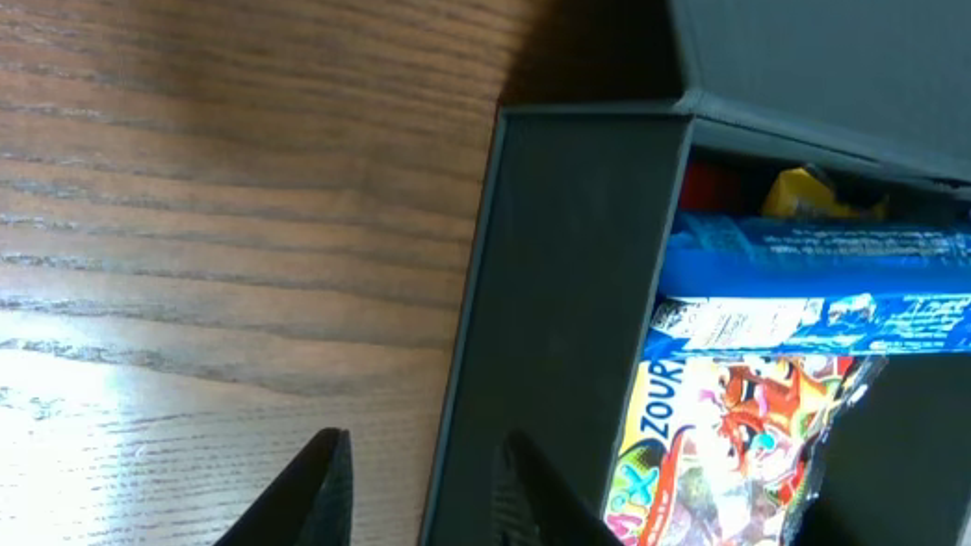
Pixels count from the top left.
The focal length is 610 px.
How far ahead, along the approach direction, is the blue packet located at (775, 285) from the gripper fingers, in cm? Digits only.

7.1

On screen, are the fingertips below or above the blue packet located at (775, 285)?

below

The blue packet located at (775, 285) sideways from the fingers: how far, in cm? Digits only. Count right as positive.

+9.7

